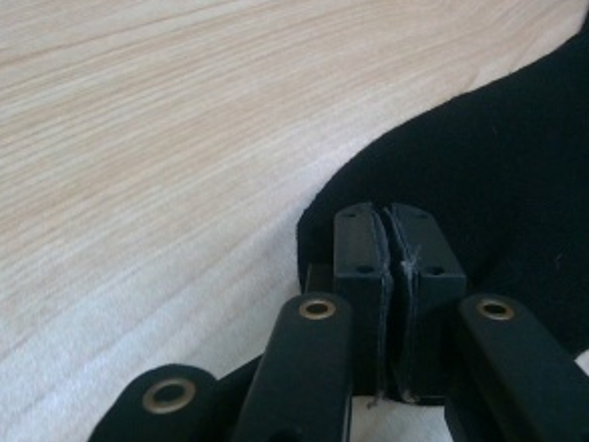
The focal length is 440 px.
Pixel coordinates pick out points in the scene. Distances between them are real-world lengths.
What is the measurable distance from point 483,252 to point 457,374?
42mm

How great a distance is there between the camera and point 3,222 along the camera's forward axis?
0.12 meters

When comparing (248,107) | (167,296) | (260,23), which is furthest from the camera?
(260,23)

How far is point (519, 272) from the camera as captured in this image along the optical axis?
0.10m

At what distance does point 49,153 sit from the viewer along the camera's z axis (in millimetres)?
133

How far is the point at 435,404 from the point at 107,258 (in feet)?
0.29

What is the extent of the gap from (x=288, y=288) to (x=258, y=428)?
6.3cm

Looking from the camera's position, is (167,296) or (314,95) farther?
(314,95)

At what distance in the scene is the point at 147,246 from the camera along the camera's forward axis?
0.12 meters

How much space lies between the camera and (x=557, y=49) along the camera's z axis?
0.555 ft

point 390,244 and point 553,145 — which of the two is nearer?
point 390,244

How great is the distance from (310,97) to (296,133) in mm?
17

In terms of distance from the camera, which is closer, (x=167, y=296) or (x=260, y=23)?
(x=167, y=296)

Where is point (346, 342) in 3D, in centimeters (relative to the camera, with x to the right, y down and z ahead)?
(0.8, 1.8, 6.3)

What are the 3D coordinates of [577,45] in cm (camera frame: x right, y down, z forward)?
(11.6, -7.2, 16.7)

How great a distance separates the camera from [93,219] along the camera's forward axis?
0.401 ft

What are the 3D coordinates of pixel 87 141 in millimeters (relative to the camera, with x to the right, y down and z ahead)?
(-61, -23, 136)

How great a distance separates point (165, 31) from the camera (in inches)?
6.43

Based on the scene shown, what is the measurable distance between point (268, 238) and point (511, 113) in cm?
9.0

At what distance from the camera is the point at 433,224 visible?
0.09 metres

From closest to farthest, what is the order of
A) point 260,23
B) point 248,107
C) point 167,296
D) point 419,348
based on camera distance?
point 419,348 → point 167,296 → point 248,107 → point 260,23

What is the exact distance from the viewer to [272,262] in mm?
118

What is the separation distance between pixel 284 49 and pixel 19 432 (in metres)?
0.14
